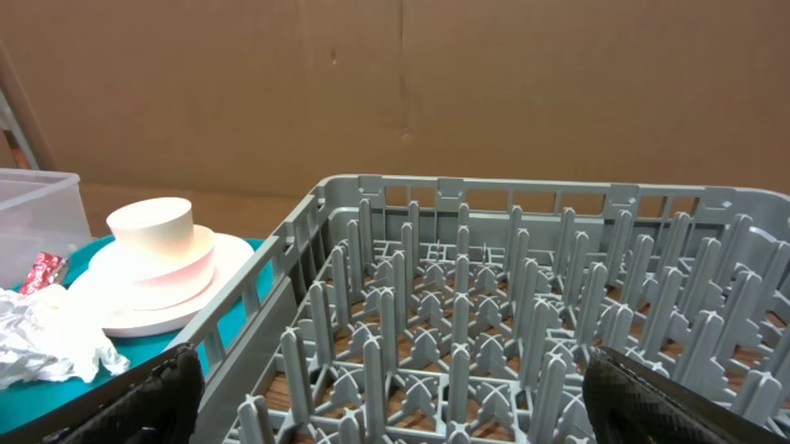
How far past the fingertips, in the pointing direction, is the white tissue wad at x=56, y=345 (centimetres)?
Roughly 17.9 centimetres.
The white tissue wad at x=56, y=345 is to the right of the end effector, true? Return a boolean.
False
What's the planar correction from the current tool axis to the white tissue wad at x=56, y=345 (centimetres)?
Left by 27.7 centimetres / down by 15.8 centimetres.
